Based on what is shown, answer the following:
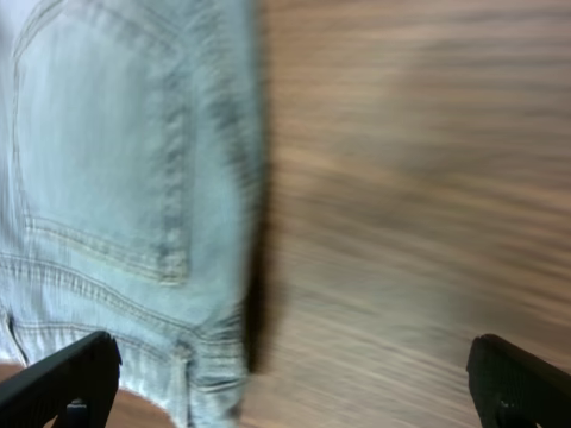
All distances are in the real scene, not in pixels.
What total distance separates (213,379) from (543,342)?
174 millimetres

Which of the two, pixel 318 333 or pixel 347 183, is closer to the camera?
pixel 347 183

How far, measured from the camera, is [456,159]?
0.520ft

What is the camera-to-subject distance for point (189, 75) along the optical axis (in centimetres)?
19.1

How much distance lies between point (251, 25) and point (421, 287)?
0.469 ft

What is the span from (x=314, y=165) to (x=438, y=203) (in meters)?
0.06

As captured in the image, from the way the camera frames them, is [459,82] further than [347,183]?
No

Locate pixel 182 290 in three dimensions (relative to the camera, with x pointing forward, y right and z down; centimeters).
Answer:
(22.4, -5.9, 4.4)

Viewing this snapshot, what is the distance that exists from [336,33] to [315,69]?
17 mm

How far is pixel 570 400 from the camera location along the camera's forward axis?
0.06 m

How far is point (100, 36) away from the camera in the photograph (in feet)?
0.67

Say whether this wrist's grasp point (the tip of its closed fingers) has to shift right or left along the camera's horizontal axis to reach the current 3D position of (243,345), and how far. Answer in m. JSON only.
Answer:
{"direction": "left", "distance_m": 0.026}

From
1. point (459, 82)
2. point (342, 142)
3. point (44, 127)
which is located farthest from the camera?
point (44, 127)

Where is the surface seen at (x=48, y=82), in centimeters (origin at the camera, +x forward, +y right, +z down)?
(22.4, -13.7, -7.6)

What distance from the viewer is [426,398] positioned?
193mm

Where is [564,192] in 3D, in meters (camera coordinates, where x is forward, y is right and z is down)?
(0.148, 0.109, -0.009)

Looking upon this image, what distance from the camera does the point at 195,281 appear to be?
0.718 feet

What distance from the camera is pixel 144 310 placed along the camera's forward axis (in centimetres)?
23.9

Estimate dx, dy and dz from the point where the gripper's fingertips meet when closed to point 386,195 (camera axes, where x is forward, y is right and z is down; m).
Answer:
(0.078, 0.044, -0.043)

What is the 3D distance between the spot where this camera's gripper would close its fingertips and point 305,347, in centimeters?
12.2

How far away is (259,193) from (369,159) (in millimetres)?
57

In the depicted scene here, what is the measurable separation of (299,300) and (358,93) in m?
0.11

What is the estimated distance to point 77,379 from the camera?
7.9 centimetres

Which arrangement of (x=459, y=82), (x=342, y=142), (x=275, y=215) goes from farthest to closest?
(x=275, y=215)
(x=342, y=142)
(x=459, y=82)

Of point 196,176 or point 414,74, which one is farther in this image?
point 196,176

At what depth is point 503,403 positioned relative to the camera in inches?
3.16

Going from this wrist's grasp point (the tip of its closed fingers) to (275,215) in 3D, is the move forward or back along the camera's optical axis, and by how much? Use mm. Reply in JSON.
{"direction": "forward", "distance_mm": 100}
